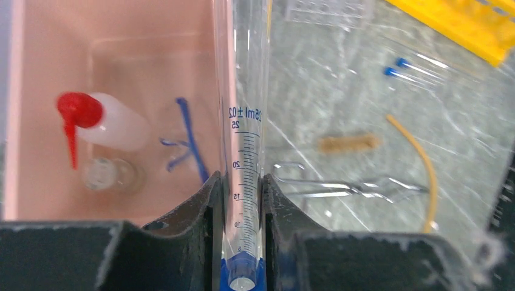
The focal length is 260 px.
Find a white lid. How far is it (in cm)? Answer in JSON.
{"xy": [101, 173], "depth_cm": 29.9}
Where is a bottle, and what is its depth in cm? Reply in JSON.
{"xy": [101, 120], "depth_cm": 27.4}
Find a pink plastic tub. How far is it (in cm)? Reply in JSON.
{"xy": [127, 48], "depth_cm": 35.8}
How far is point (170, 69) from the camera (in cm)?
40.0
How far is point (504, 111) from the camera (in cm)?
41.5
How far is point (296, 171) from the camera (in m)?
0.392
